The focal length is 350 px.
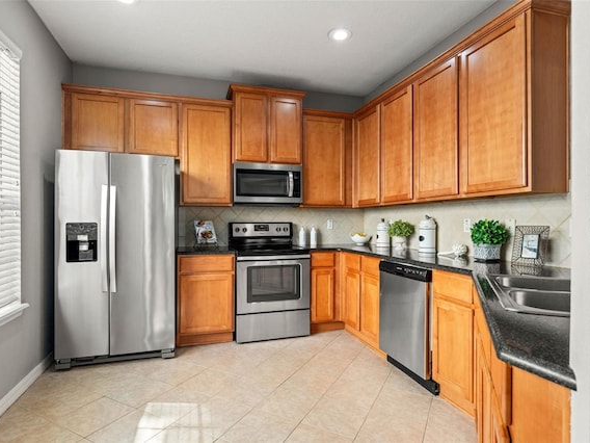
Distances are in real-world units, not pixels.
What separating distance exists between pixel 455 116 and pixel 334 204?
5.75 ft

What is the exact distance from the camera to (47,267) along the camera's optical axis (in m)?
2.77

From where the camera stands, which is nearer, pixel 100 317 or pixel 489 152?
pixel 489 152

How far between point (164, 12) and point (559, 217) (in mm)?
3020

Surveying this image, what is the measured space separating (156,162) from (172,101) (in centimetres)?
86

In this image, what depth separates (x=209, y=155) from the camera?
11.7ft

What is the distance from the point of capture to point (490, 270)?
6.66ft

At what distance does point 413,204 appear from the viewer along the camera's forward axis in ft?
11.2

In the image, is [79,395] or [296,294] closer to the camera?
[79,395]

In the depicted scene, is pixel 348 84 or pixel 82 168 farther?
pixel 348 84

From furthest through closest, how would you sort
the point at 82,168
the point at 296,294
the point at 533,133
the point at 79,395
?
the point at 296,294 → the point at 82,168 → the point at 79,395 → the point at 533,133

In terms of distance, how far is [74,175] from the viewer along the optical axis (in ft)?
9.06

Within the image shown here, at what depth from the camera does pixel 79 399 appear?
2.28m

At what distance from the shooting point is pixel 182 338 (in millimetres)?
3268

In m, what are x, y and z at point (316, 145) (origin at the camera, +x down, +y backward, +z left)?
(-0.86, -3.95, -0.24)

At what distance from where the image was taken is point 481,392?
152 centimetres

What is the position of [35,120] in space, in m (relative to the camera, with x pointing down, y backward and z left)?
(-0.75, -2.61, 1.93)

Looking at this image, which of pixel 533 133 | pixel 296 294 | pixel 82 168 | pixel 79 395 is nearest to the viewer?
pixel 533 133

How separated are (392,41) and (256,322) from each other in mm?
2818

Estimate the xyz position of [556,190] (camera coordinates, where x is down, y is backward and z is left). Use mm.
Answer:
(-177, -2036, -1511)

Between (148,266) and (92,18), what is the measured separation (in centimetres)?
197

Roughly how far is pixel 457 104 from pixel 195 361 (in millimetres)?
2837

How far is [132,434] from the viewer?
1.90m
